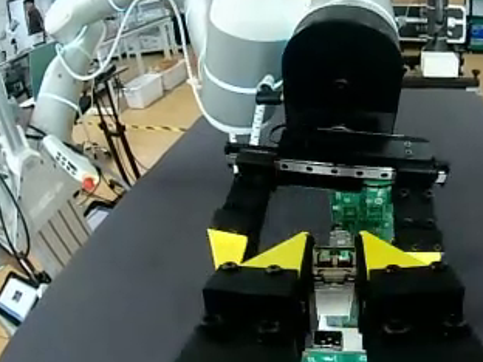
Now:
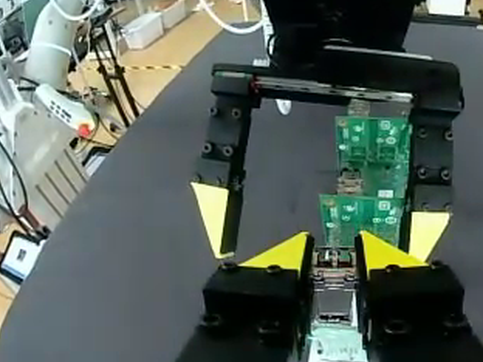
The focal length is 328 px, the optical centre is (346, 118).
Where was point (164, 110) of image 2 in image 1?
[168, 170]
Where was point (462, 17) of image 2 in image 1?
[455, 79]
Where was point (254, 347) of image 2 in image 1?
on the gripper
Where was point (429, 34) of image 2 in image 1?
[421, 99]
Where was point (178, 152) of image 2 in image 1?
[182, 210]
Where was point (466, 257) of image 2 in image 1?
hidden
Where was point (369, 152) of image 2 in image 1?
[359, 212]
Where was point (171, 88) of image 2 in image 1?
[174, 151]
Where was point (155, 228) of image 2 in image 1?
[160, 278]
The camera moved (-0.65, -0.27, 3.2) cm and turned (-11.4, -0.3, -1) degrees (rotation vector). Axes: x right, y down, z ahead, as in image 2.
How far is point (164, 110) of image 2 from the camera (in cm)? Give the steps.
Same point in image 1: (168, 170)
Lens distortion: too large to triangulate
Estimated depth ≈ 52.2 cm
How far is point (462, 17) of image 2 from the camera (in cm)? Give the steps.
Same point in image 1: (455, 79)
Lens distortion: too large to triangulate
Estimated depth ≈ 213.1 cm
